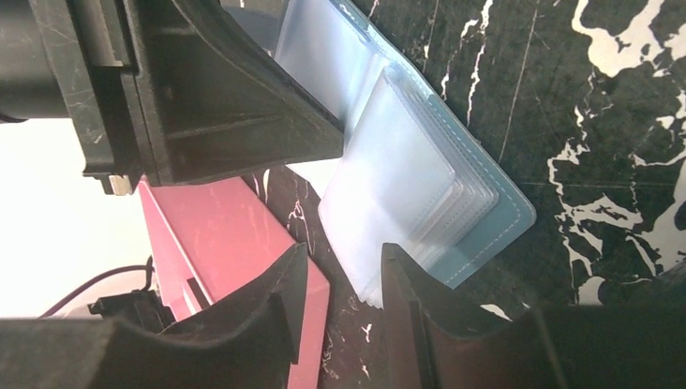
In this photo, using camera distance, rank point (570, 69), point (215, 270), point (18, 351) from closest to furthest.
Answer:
point (18, 351), point (570, 69), point (215, 270)

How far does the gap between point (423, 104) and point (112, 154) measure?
11.6 centimetres

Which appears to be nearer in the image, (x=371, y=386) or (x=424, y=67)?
(x=424, y=67)

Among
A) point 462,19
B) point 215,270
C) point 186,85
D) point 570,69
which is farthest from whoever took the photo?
point 215,270

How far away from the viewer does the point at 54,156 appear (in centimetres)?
60.8

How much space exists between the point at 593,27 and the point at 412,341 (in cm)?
9.3

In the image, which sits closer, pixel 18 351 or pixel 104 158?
pixel 18 351

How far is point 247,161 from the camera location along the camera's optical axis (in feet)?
0.600

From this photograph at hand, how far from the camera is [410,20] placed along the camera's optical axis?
0.505 ft

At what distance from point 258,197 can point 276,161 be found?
142 mm

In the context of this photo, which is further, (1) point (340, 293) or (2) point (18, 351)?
(1) point (340, 293)

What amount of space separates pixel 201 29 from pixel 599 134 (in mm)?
130

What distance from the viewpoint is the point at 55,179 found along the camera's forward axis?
625 mm

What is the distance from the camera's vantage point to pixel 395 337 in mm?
117

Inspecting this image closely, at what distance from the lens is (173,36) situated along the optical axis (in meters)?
0.145

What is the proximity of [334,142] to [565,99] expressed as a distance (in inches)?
3.98

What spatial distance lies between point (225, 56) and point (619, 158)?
0.132 m

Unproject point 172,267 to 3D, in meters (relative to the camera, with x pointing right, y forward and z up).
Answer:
(-0.155, 0.371, -0.067)

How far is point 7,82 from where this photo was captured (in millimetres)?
143

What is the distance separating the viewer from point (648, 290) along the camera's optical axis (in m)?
0.108

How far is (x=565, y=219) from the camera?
12.6cm

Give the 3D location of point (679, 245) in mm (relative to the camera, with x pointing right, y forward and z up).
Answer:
(87, 102, -13)

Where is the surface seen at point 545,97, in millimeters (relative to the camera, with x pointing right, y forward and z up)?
(61, 121, 29)
